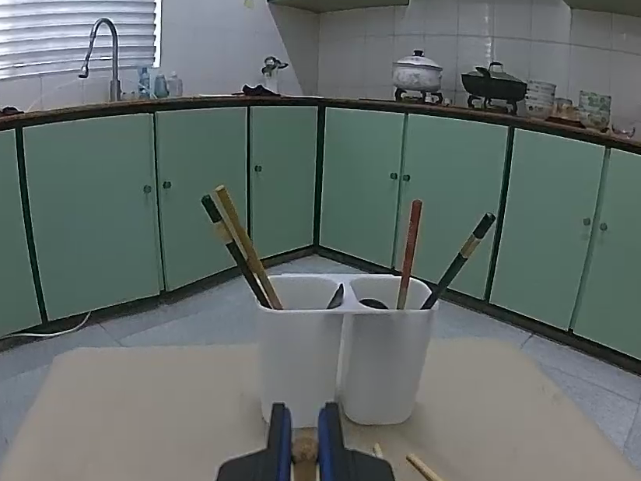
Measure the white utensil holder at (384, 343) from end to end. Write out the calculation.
True size ≈ 13.7 cm
Edges: (381, 424), (392, 276)
Apparent size = √((392 - 381)² + (424 - 276)²) = 148 px
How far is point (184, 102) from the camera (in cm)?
162.6
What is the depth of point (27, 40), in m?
1.55
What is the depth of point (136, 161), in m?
1.56
